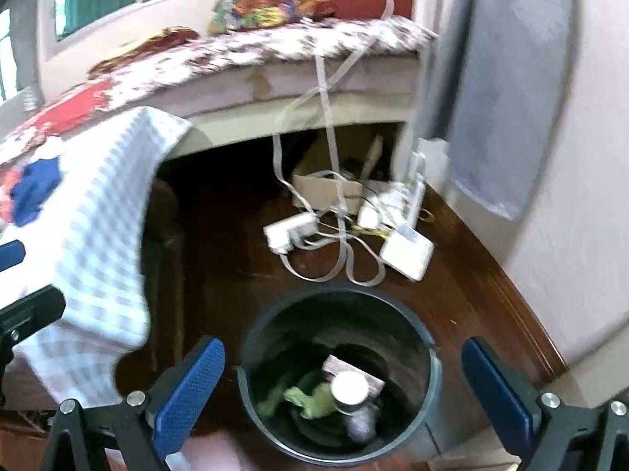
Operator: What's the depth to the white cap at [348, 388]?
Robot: 39.1 centimetres
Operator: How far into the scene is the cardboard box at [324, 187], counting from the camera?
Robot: 79.1 centimetres
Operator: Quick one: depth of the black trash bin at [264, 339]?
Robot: 35.8 centimetres
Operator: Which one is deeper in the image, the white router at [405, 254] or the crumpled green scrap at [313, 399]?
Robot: The white router
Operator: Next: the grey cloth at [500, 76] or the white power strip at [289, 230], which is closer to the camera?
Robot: The grey cloth
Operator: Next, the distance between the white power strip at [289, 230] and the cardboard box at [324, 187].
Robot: 16.7 centimetres
